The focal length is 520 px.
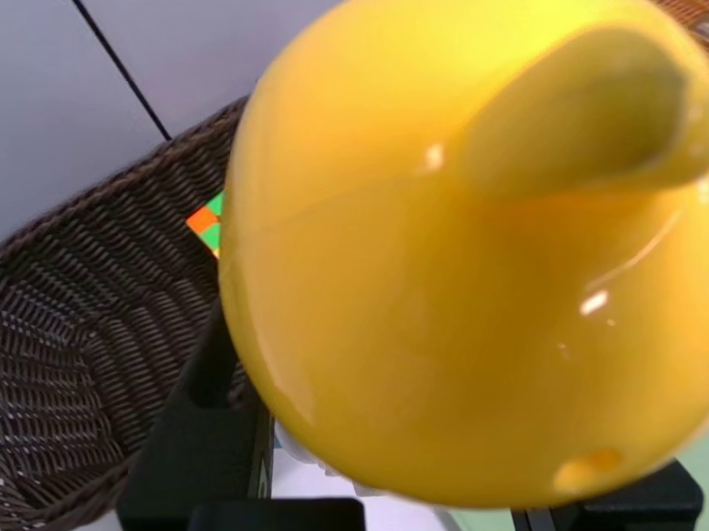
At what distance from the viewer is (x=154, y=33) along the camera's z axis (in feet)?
0.990

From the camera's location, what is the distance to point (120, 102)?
31.9 centimetres

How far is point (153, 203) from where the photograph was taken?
36.3cm

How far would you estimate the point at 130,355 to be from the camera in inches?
14.94

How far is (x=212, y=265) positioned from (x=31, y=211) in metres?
0.134

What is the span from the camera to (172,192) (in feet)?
1.202

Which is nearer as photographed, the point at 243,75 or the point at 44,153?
the point at 44,153

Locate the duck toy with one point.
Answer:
(492, 242)

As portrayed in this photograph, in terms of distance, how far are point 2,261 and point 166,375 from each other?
0.134 metres

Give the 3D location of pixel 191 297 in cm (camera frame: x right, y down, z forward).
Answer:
(-12.9, 2.5, 40.0)

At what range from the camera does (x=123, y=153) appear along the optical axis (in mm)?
344

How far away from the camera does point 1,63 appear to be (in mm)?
268

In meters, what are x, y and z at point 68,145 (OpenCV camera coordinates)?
(-0.184, -0.077, 0.320)

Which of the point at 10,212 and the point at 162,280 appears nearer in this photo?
the point at 10,212

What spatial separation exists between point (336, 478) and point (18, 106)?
29.6cm

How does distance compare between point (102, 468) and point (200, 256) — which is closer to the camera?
point (102, 468)

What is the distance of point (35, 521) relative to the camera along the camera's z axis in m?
0.242

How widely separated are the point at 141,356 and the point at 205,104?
0.192m
